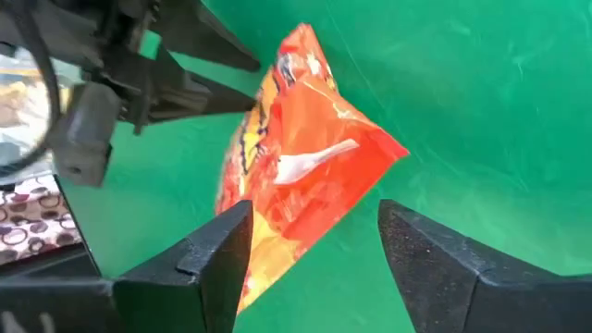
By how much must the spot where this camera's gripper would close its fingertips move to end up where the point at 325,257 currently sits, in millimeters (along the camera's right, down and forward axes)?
(12, 49, 112)

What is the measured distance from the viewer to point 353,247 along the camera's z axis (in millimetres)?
206

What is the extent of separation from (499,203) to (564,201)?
0.083 feet

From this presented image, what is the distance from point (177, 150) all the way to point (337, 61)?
0.652 feet

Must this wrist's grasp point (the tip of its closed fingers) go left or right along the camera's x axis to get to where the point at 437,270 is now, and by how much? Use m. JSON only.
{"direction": "right", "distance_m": 0.024}

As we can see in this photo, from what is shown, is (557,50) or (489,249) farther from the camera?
(557,50)

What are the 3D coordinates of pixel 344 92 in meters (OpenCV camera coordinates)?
(0.033, -0.047, 0.194)

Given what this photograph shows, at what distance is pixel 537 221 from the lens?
0.472ft

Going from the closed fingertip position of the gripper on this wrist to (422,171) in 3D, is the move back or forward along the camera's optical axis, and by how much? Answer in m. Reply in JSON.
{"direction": "forward", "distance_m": 0.063}

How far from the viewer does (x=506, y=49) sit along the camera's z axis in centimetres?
14.2

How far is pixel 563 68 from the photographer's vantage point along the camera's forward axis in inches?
5.17

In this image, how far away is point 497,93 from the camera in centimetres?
14.7

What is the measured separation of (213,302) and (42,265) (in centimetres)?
270.2

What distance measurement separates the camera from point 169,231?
345 millimetres

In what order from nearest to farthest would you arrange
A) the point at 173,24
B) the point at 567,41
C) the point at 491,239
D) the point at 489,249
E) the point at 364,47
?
the point at 489,249 → the point at 567,41 → the point at 491,239 → the point at 364,47 → the point at 173,24

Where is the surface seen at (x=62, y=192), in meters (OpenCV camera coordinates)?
(-0.416, 0.049, 0.535)

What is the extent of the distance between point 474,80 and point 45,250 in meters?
2.769

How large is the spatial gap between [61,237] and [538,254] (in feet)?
9.220

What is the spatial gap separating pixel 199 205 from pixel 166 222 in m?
0.072

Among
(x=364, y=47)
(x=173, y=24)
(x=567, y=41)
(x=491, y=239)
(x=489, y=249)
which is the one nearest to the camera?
(x=489, y=249)

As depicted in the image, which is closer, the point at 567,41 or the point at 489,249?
the point at 489,249

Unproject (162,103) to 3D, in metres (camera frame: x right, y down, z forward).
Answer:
(-0.074, -0.035, 0.168)

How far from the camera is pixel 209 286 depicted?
6.4cm

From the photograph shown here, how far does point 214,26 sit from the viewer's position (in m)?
0.209

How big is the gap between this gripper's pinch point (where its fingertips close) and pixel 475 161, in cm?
9.9

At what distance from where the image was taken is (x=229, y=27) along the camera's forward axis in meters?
0.246
